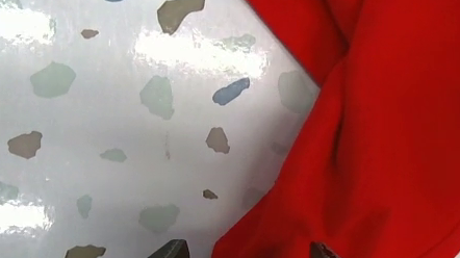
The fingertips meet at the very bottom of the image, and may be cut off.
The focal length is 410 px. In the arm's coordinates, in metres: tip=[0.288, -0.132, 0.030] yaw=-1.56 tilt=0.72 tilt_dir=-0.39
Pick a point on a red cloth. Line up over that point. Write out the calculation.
Red cloth: pixel (424, 31)
Going straight down, the gripper lands at: (237, 238)
Gap right in the image ≈ 0.065 m
Gap up in the image ≈ 0.079 m
Image right, in the arm's axes = (cos(yaw), sin(yaw)) = (cos(-1.56), sin(-1.56)) = (0.011, -1.000)
Image up, in the arm's axes = (-sin(yaw), cos(yaw)) = (1.000, 0.011)
Move = gap right · image right + gap up · image up = 0.065 · (0.011, -1.000) + 0.079 · (1.000, 0.011) = (0.080, -0.064) m
New position = tip + move = (0.288, -0.132) + (0.080, -0.064) = (0.368, -0.196) m
Length of the move = √(0.080² + (-0.064)²) = 0.102 m
Lined up already (within 0.02 m)? 0.102 ≥ 0.02, so no
